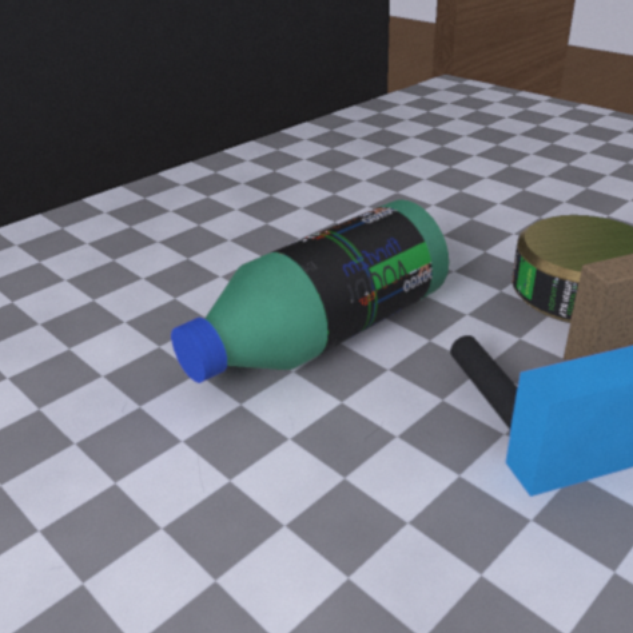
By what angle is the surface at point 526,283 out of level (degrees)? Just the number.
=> 90
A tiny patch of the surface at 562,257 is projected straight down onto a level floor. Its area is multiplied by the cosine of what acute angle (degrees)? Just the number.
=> 0
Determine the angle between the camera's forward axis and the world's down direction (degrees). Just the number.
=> 56
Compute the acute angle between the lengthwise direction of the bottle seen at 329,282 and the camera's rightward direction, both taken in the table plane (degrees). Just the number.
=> 41
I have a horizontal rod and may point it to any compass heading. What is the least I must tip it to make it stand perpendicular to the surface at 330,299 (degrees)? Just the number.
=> 28
